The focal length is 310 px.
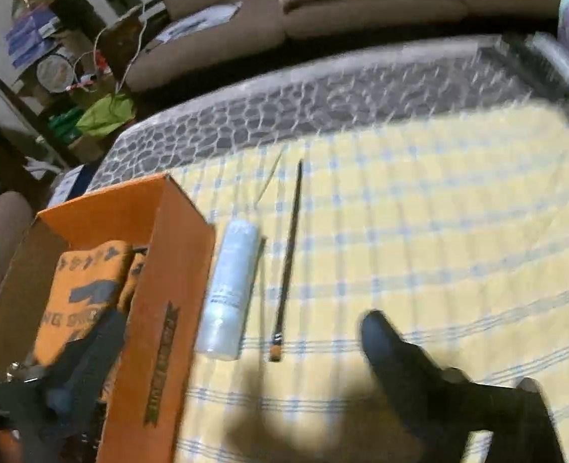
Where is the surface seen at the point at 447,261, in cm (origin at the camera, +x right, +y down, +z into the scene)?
(13.3, 2.4, 22.6)

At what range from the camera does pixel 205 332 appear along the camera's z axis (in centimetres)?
22.4

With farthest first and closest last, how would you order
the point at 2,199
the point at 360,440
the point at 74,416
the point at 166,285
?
the point at 2,199
the point at 166,285
the point at 360,440
the point at 74,416

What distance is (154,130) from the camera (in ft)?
1.658

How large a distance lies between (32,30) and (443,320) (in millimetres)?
1971

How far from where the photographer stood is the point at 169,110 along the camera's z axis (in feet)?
1.749

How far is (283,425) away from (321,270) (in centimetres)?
12.9

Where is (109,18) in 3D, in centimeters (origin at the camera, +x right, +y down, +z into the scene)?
(-97.4, -124.7, 127.0)

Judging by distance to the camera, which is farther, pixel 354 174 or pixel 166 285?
pixel 354 174

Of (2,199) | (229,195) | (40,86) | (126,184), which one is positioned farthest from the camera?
(40,86)

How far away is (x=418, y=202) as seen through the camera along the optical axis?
265mm

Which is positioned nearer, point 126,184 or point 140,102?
point 126,184

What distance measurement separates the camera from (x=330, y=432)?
18.1 cm

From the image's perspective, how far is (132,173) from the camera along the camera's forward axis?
17.60 inches

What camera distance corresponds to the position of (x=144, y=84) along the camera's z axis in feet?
3.024

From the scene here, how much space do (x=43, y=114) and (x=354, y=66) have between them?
177.7cm

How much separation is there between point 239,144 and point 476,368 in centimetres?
36.7

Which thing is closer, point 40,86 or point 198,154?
point 198,154

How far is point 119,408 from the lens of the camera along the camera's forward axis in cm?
14.5

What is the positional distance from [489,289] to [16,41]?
2.085 metres

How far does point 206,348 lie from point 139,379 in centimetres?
6.1

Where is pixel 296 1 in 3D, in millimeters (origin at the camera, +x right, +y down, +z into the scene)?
(58, -649, 706)

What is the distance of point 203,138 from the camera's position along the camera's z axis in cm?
43.4
